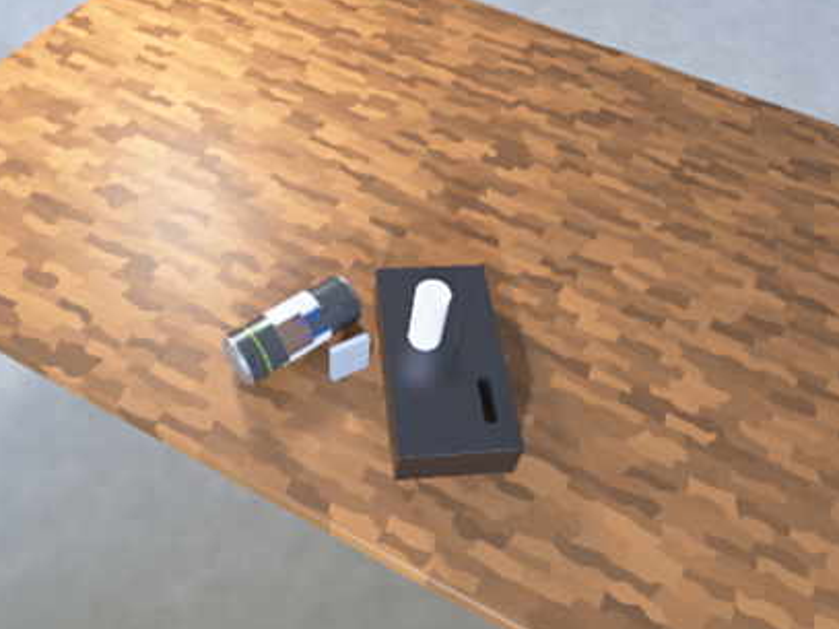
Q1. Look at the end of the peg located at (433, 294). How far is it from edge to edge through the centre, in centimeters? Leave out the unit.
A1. 2.9

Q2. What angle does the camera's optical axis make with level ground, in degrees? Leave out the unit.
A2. 55

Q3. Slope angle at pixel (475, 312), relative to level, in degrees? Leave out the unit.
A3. 0

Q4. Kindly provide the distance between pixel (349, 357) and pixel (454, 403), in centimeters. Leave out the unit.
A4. 11.2

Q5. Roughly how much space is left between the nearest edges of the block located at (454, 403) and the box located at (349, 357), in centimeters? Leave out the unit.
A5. 1.3

